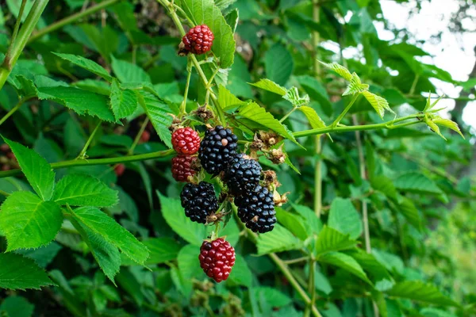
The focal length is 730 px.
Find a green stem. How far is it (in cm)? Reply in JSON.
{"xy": [358, 127], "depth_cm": 36.1}
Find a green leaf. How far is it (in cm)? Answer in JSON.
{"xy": [112, 232], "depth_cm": 35.0}
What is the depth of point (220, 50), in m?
0.375
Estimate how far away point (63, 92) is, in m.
0.383
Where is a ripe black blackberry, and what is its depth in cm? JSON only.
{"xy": [217, 149], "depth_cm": 34.7}
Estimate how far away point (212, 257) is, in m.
0.373
